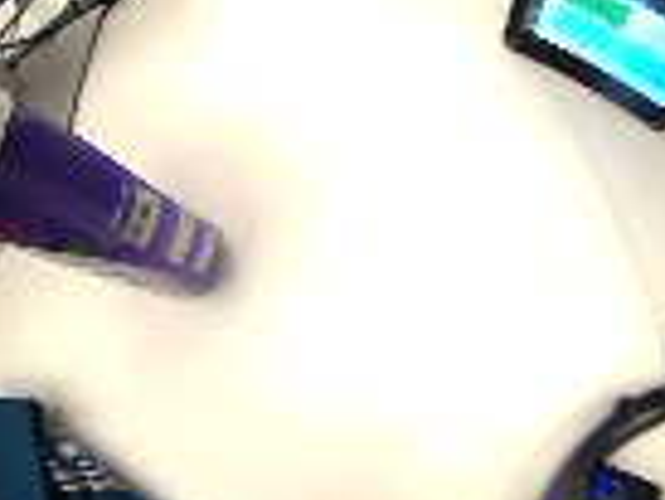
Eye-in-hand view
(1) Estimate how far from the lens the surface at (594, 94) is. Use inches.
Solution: 8.3 in.
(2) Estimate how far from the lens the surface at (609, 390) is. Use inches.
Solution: 6.2 in.
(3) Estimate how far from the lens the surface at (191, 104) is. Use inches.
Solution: 10.7 in.
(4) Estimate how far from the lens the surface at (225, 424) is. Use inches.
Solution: 7.8 in.
